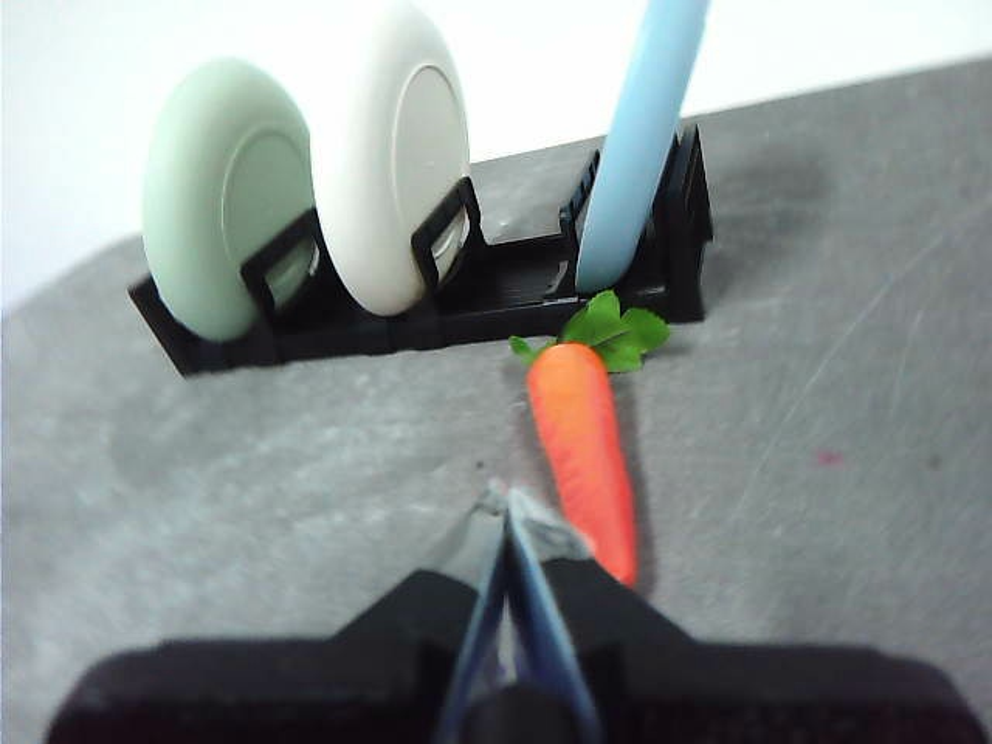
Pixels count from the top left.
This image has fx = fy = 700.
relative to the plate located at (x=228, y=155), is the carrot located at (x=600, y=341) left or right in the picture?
right
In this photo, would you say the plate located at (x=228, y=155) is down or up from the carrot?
up
